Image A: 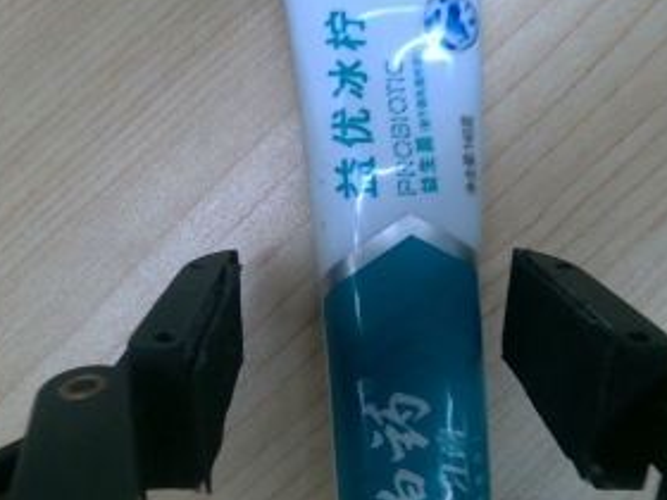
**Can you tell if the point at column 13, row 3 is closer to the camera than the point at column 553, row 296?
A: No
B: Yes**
A: No

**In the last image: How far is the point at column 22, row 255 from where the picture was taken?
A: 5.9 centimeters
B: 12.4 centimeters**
B: 12.4 centimeters

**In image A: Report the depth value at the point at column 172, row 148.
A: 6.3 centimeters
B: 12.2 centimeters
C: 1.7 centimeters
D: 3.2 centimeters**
B: 12.2 centimeters

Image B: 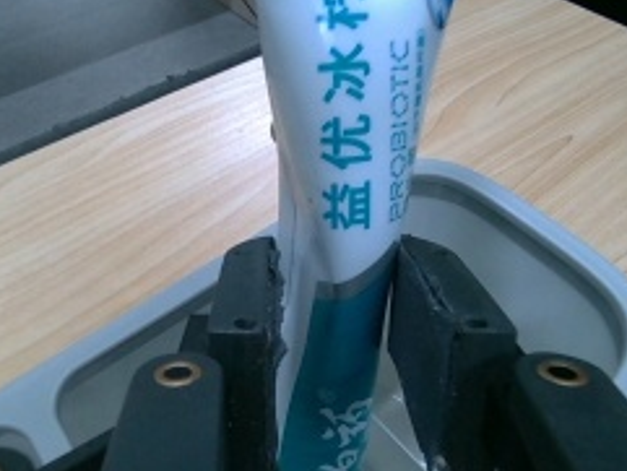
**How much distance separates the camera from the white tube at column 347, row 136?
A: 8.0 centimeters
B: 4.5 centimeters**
A: 8.0 centimeters

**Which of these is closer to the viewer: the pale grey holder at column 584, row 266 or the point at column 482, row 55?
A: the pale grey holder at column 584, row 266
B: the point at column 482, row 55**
A: the pale grey holder at column 584, row 266

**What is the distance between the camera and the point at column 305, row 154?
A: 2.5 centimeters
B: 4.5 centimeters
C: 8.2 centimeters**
C: 8.2 centimeters

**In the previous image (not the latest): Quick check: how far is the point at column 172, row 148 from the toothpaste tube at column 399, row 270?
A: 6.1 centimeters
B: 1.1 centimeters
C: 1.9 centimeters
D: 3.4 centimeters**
A: 6.1 centimeters

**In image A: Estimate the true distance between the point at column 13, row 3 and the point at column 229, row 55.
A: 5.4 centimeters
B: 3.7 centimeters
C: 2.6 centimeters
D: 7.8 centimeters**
A: 5.4 centimeters

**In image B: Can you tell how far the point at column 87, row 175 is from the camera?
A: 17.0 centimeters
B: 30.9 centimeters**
B: 30.9 centimeters

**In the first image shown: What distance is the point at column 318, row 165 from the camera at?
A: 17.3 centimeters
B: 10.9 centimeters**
B: 10.9 centimeters

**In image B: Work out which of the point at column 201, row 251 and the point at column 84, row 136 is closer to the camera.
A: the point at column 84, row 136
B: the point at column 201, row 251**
B: the point at column 201, row 251

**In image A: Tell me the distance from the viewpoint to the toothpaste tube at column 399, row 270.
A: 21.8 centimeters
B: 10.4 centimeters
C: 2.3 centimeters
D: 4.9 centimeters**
B: 10.4 centimeters

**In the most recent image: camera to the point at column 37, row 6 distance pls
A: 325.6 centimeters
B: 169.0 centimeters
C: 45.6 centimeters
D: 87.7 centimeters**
B: 169.0 centimeters

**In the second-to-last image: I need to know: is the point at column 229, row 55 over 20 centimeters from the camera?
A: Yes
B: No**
B: No

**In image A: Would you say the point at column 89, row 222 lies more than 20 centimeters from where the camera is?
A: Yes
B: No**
B: No

